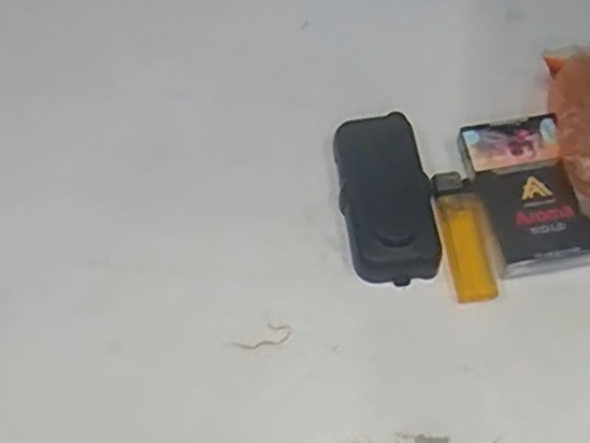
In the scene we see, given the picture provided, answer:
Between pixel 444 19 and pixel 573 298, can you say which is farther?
pixel 444 19

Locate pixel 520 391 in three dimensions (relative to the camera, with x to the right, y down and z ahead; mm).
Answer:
(119, 90, 371)

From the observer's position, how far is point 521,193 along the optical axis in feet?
1.342

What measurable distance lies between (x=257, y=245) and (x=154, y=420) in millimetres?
113

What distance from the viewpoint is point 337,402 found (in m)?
0.376

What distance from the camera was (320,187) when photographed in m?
0.434

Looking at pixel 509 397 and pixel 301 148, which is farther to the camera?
pixel 301 148

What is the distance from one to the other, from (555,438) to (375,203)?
15.9 cm

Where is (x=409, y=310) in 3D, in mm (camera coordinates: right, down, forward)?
(65, 50, 399)

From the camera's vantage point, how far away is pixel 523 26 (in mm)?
495

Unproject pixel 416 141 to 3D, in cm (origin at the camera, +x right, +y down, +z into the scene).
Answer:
(7.5, -4.9, 43.6)

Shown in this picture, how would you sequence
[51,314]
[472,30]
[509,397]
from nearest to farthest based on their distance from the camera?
[509,397], [51,314], [472,30]

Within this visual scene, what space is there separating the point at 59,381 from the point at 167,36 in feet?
0.853

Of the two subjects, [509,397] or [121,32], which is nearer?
[509,397]

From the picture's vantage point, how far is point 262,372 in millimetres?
387

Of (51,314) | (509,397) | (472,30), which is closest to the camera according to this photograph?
(509,397)

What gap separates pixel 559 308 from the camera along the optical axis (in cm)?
39.0

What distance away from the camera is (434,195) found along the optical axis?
1.376ft

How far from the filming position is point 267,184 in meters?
0.442

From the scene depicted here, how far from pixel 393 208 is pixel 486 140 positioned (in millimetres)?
73

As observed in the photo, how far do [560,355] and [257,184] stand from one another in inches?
7.93

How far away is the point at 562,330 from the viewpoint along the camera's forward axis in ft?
1.262

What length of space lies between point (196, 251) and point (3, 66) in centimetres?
21.8
